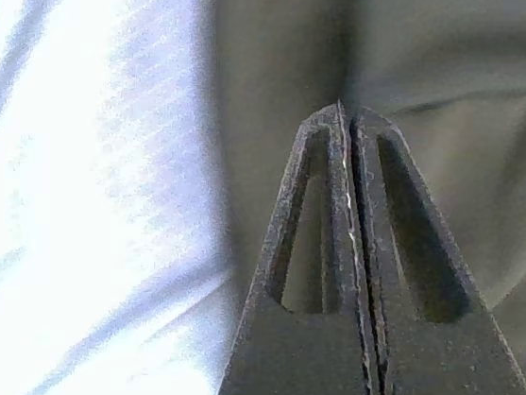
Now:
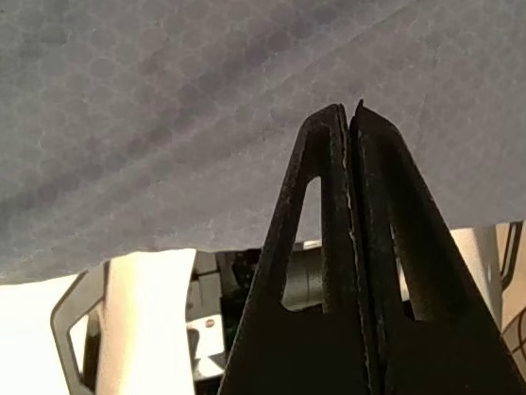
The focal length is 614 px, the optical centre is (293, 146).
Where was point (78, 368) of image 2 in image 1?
out of view
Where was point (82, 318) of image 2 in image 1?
out of view
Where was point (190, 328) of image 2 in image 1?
out of view
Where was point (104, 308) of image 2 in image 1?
out of view
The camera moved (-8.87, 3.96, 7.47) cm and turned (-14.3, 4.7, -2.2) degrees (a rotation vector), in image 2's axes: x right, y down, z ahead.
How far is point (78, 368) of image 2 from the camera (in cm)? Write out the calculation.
In image 1: out of view, so can't triangulate
Depth by eye ≈ 65.7 cm
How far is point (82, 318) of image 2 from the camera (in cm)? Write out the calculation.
In image 1: out of view, so can't triangulate
Depth by eye ≈ 65.2 cm
